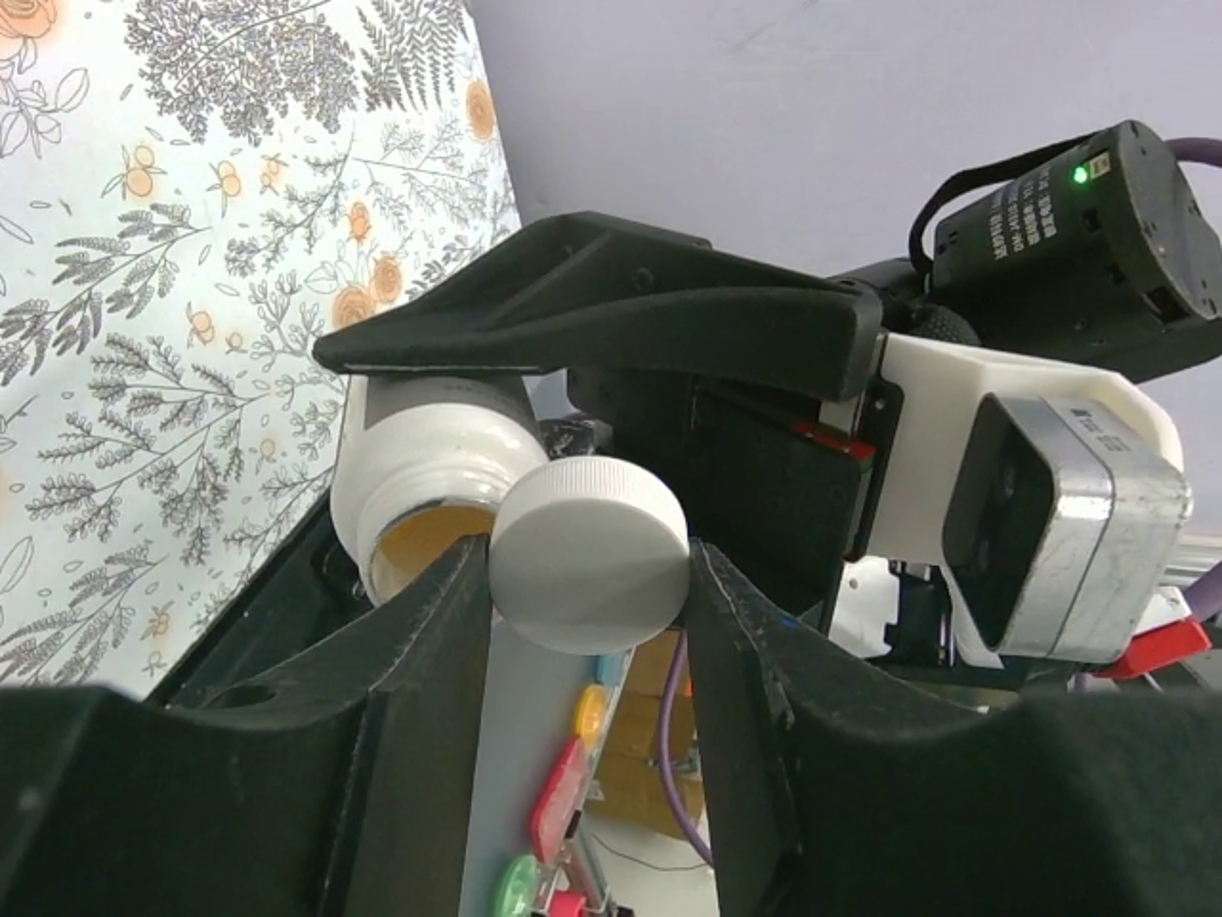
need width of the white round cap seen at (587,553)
3.6cm
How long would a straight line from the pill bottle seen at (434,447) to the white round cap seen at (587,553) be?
4.0cm
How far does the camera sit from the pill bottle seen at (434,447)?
15.2cm
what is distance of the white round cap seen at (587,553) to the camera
13.5cm
